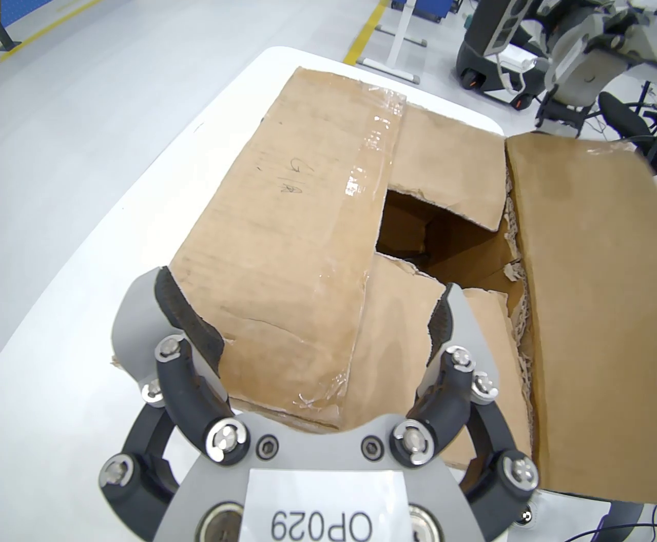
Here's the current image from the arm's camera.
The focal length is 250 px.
### Need depth of point x=213, y=129 from the camera.
~42.0 cm

### From the camera, how far is point x=450, y=130?
~24.5 cm

### Estimate the distance between the camera and point x=271, y=442.
~6.3 cm

### Give me the difference in range between point x=154, y=252 and point x=176, y=266, the first being farther.
~16.5 cm

### Which has more distance from the camera: point x=226, y=187 or point x=310, y=281?
Point x=226, y=187

### Compute the norm of the vector from point x=310, y=281 to point x=450, y=130.
~22.8 cm

### What's the spatial distance between point x=271, y=442 and point x=213, y=129?
~49.8 cm

### distance point x=154, y=252 and point x=226, y=187
~20.3 cm

